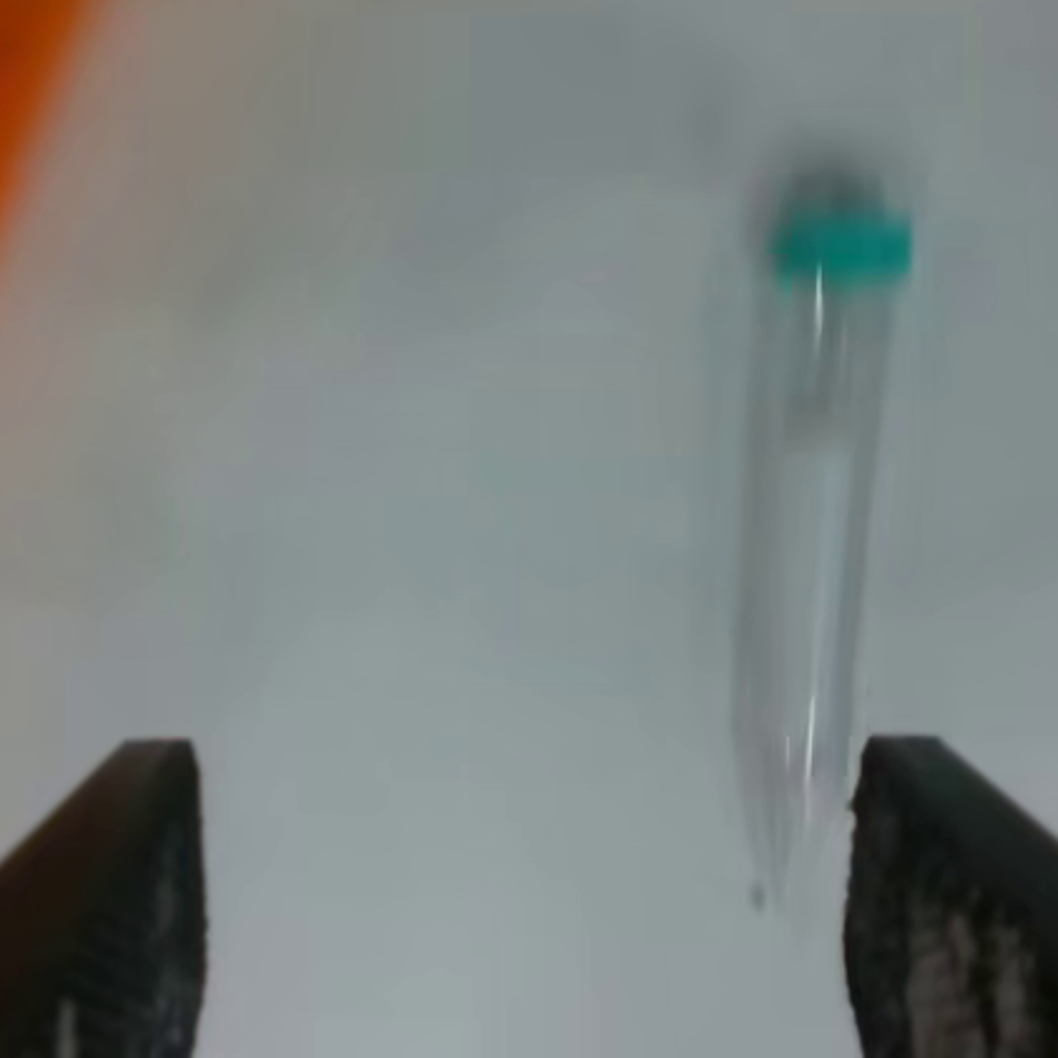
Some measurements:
(1) width of the test tube in centimeters?
Solution: 2.1 cm.
(2) Estimate the camera's range to the test tube. Give it in centimeters.
Solution: 25.3 cm.
(3) Need the test tube's length. Give it in centimeters.
Solution: 12.3 cm.
